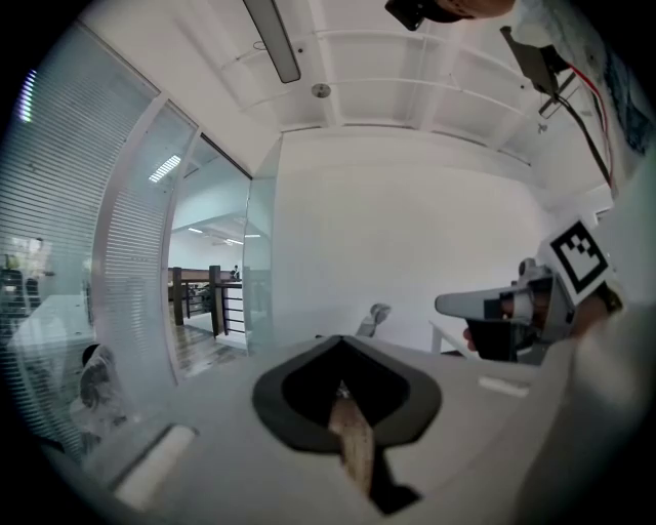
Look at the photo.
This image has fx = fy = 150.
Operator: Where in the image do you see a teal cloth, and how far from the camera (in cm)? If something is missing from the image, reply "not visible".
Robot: not visible
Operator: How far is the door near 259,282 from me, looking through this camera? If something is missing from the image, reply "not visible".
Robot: Looks like 148 centimeters.
